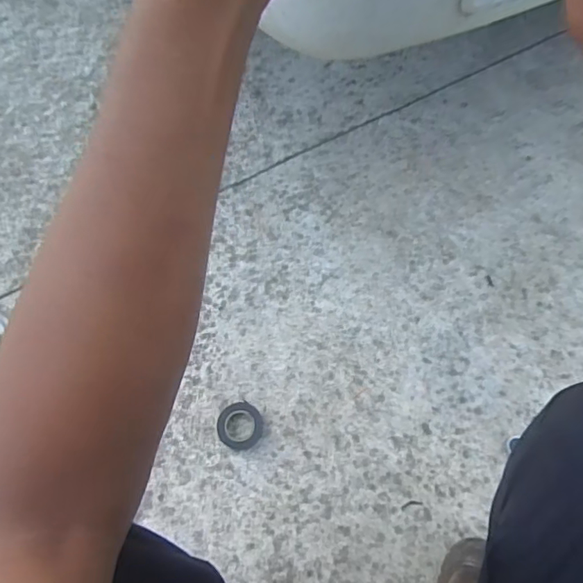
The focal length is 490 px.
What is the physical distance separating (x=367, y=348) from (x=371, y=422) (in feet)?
0.325

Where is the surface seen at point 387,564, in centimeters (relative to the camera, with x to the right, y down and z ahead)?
(11.8, 33.4, 59.6)

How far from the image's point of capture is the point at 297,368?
0.679 metres

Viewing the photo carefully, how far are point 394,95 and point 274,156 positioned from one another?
254 millimetres

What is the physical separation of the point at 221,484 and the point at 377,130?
617 mm

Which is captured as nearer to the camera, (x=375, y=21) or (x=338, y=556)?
(x=375, y=21)

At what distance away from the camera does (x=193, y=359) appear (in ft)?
2.225

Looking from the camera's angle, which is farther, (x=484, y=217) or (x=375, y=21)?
(x=484, y=217)

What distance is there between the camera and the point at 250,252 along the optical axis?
29.33 inches

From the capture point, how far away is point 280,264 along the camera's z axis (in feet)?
2.429

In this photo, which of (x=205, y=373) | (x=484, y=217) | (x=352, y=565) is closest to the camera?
(x=352, y=565)

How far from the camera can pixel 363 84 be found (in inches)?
34.70

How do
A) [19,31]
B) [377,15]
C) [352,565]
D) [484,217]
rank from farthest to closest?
[19,31] > [484,217] > [352,565] > [377,15]

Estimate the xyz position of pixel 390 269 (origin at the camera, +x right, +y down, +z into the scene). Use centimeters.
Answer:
(14.5, -3.2, 71.2)

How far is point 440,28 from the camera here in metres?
0.378

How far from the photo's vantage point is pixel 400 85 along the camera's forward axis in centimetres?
88.2

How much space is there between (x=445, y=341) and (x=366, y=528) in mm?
264

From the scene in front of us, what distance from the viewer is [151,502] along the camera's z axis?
24.40 inches

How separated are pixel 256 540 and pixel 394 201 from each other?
51.9 cm

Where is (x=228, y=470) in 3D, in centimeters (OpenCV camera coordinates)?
(-8.2, 23.4, 63.5)

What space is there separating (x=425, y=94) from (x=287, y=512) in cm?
72.8

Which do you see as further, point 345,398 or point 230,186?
point 230,186

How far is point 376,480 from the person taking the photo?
62.5 centimetres
